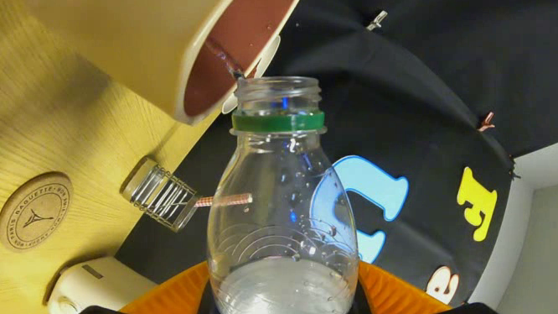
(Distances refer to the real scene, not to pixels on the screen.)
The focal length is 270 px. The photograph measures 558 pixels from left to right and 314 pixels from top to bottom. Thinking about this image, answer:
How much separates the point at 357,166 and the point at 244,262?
29.04 inches

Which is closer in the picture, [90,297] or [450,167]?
[90,297]

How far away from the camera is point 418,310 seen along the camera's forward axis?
0.261ft

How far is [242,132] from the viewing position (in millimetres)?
95

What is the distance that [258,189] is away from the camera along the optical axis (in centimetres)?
9.4

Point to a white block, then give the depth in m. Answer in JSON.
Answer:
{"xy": [93, 286], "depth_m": 0.265}

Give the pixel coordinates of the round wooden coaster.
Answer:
[34, 211]

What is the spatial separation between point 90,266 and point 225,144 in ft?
1.548

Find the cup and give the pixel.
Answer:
[163, 0]

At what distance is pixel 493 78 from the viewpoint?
83.3cm

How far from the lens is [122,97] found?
249mm

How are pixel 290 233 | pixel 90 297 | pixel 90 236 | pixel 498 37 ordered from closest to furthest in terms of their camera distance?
pixel 290 233 < pixel 90 297 < pixel 90 236 < pixel 498 37

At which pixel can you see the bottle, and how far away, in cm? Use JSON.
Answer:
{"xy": [281, 235], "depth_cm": 9.1}

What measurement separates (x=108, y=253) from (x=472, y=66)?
4.448 ft

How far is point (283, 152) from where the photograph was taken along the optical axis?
94 millimetres

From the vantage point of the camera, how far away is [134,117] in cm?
29.7

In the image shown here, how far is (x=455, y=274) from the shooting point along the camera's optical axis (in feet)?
2.694

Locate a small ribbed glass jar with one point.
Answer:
(160, 195)

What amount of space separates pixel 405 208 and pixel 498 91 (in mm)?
741

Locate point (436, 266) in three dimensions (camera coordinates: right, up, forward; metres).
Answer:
(0.561, -0.460, 0.797)

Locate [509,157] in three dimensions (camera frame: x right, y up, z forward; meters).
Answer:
(1.274, -0.022, 1.126)

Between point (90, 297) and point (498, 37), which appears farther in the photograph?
point (498, 37)
